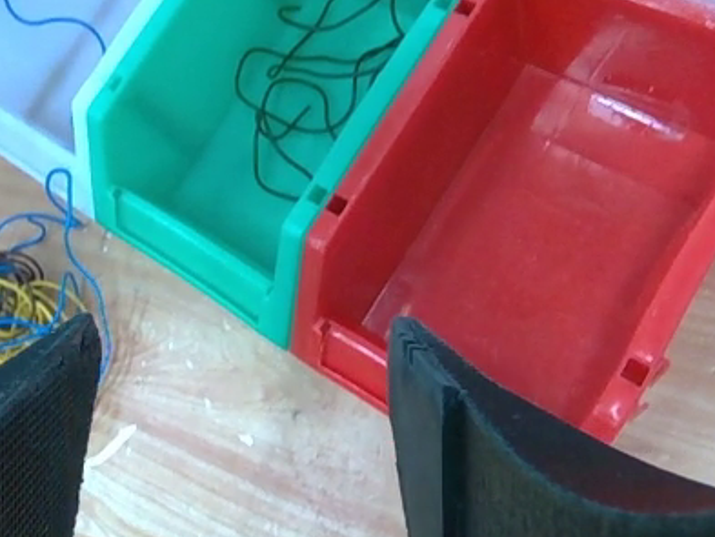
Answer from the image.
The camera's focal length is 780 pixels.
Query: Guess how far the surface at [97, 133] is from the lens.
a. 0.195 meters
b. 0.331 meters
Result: b
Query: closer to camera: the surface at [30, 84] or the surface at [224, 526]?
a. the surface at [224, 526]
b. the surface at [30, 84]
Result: a
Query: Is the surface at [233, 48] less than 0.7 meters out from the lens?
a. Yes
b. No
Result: a
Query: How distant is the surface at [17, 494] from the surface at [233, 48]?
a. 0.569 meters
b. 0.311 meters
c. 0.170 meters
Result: b
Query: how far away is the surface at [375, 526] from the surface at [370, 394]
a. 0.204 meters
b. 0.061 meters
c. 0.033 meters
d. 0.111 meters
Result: b
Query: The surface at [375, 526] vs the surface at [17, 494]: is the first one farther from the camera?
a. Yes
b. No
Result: a
